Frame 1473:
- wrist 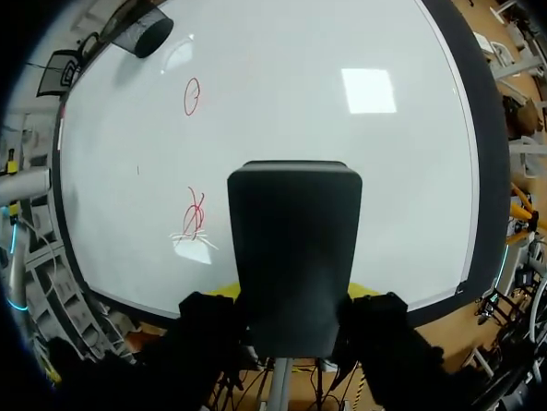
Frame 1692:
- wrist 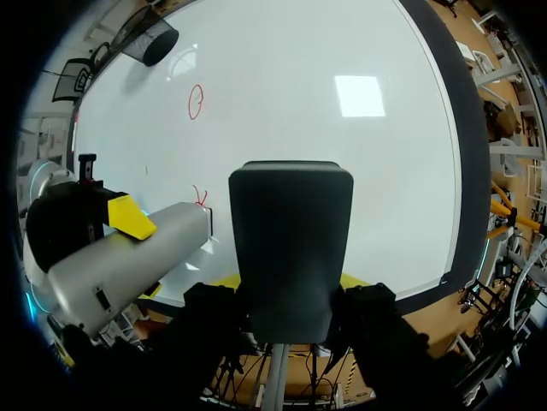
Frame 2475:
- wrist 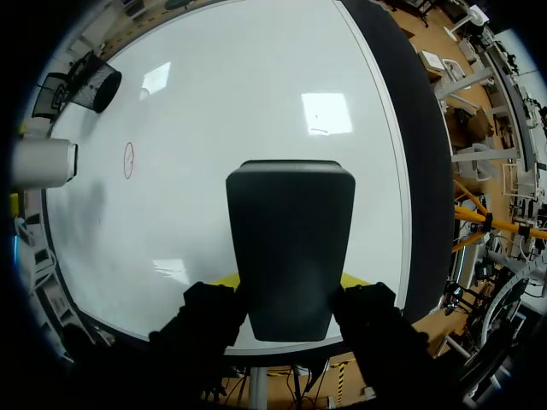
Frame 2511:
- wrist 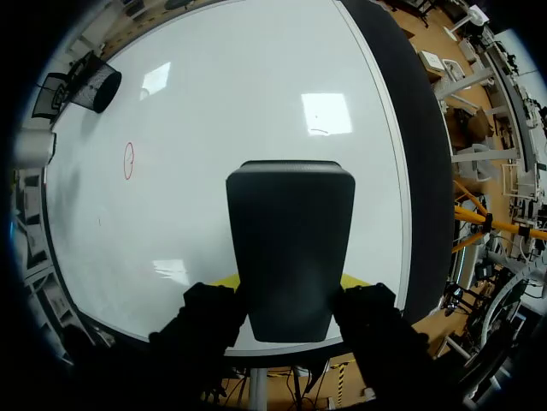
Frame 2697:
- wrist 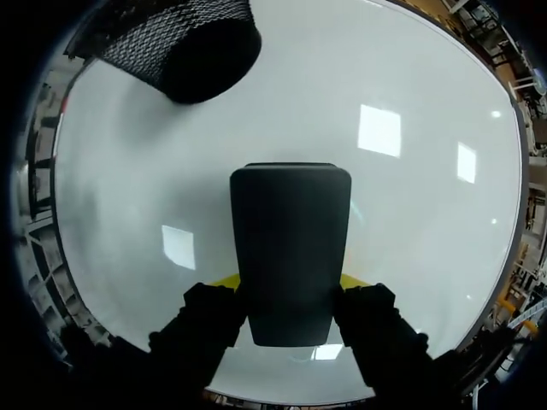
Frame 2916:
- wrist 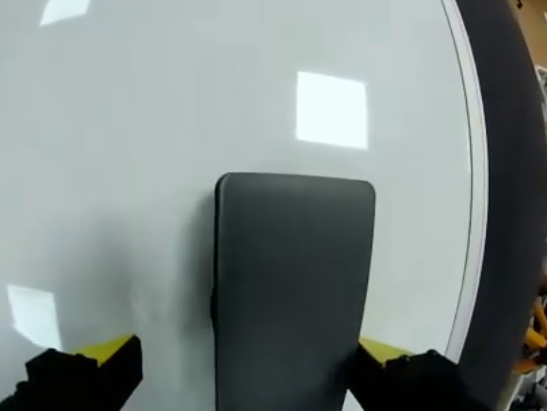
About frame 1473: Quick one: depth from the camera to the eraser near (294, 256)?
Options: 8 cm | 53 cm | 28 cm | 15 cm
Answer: 8 cm
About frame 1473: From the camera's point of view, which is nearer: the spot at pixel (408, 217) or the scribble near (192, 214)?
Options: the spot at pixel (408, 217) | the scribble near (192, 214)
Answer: the spot at pixel (408, 217)
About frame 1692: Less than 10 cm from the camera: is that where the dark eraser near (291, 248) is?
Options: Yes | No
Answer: Yes
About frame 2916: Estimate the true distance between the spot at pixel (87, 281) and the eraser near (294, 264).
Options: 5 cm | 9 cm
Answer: 9 cm
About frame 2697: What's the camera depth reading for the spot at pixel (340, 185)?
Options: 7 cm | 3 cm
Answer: 7 cm
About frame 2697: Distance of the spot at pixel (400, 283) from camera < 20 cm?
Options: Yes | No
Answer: Yes
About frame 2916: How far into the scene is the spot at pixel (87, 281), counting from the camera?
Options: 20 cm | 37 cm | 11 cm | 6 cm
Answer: 11 cm
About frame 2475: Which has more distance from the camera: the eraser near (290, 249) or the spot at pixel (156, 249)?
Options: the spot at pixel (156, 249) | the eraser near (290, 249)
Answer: the spot at pixel (156, 249)
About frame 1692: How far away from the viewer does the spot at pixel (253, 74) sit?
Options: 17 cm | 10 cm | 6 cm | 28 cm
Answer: 17 cm
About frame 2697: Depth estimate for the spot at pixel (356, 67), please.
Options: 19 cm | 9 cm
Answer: 9 cm
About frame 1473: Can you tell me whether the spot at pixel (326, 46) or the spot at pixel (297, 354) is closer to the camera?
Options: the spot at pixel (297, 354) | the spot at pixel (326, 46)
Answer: the spot at pixel (297, 354)
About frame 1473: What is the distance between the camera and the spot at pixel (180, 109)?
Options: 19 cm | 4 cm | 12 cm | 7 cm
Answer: 19 cm
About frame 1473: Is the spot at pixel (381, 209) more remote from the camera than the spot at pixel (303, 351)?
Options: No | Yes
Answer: Yes
